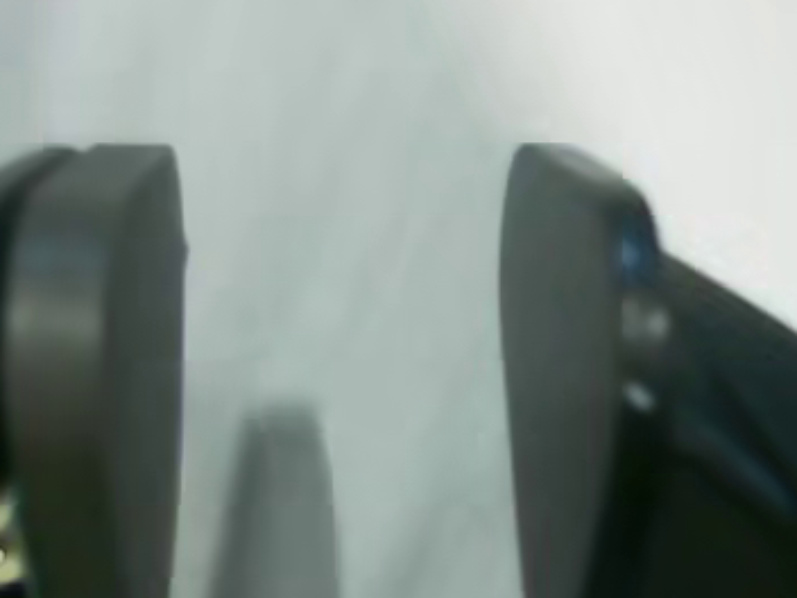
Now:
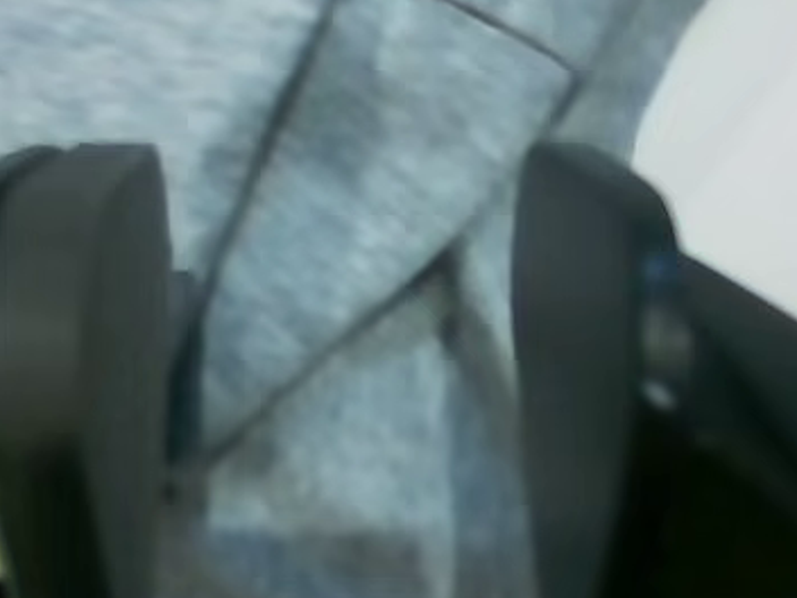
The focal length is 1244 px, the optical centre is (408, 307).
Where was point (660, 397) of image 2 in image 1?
on the gripper
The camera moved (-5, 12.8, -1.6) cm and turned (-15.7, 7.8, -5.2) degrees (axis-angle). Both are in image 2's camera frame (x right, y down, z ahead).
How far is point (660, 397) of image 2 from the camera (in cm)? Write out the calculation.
Match in image 1: it moves with the camera, so can't triangulate
Depth ≈ 8.5 cm
